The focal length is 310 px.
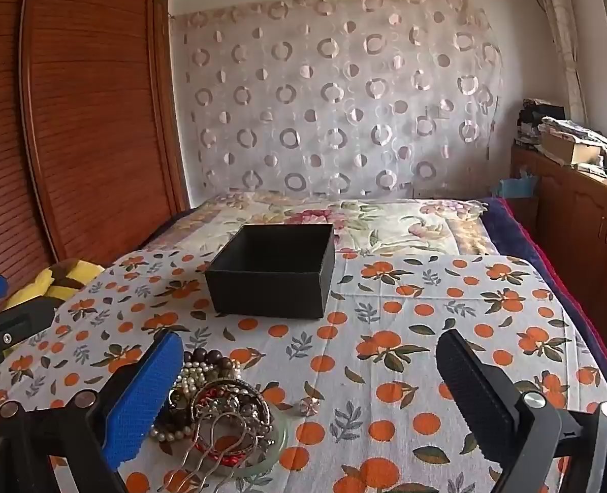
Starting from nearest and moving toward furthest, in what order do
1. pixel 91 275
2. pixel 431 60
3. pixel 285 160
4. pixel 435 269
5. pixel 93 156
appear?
1. pixel 435 269
2. pixel 91 275
3. pixel 93 156
4. pixel 431 60
5. pixel 285 160

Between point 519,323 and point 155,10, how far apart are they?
171.0cm

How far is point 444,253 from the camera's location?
0.96 meters

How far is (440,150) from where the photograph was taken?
192.9 cm

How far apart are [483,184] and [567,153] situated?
79.4 cm

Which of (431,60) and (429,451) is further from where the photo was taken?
(431,60)

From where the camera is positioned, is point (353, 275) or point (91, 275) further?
point (91, 275)

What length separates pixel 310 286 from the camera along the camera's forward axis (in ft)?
1.00

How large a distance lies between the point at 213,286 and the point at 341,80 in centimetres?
196.3

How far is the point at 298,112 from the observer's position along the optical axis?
2.03 m

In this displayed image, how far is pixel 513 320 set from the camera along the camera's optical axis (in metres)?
0.28

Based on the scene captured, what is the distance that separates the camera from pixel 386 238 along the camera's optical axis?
109.9 cm

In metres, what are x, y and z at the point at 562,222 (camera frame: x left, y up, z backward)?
(-1.364, 0.127, -1.230)

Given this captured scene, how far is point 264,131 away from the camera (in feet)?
7.00

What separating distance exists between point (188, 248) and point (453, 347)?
1.07 m

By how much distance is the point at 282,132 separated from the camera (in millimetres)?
2114

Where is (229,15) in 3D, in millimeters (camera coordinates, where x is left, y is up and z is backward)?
(551, 1688, -1787)

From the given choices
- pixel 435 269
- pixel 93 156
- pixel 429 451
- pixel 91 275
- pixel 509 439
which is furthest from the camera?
pixel 93 156

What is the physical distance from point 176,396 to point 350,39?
2174 mm

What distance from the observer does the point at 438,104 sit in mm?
1799

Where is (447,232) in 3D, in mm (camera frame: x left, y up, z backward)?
(-543, 54, -1094)

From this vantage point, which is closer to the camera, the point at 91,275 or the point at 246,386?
the point at 246,386

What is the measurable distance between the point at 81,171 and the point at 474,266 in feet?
3.75
